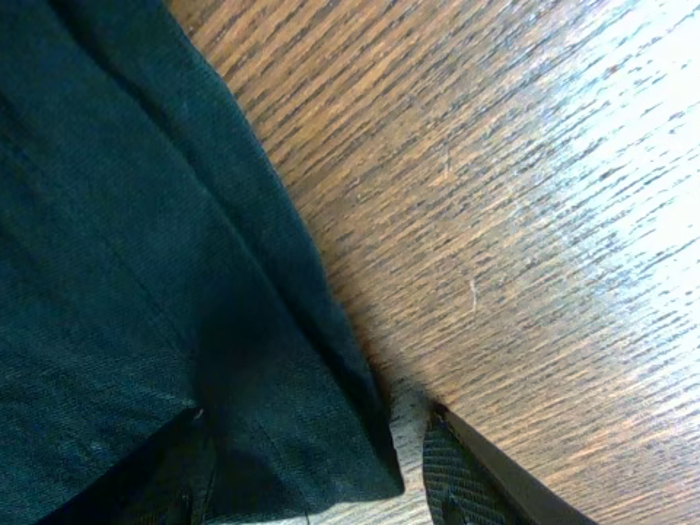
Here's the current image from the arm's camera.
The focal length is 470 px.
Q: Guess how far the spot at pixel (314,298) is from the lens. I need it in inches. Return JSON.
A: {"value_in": 3.3}
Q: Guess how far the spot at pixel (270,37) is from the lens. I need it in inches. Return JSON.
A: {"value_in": 2.6}
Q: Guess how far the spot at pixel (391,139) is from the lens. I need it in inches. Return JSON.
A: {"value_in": 2.8}
